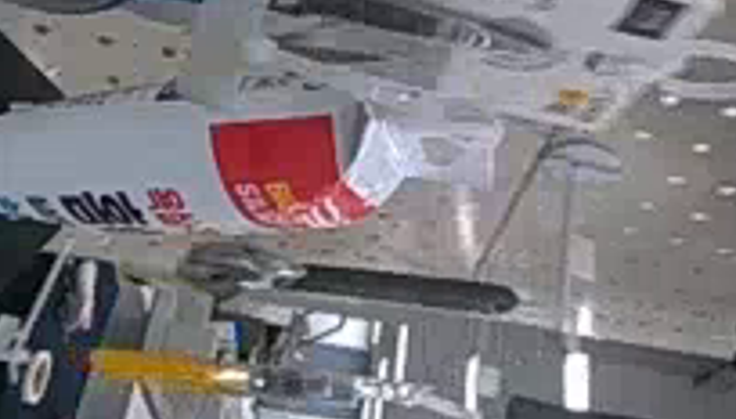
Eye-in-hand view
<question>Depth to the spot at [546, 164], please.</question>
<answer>39.7cm</answer>
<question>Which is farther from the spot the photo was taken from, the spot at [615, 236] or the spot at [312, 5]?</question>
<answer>The spot at [615, 236]</answer>
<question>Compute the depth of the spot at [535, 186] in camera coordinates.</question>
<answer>41.7cm</answer>
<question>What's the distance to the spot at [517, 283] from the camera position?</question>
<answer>52.8cm</answer>
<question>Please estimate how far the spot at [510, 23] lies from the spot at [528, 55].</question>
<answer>1.4cm</answer>
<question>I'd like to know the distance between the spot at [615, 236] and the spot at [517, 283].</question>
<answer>9.2cm</answer>
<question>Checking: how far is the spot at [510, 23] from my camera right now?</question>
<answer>19.5cm</answer>
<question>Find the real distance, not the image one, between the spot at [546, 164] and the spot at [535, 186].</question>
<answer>2.2cm</answer>
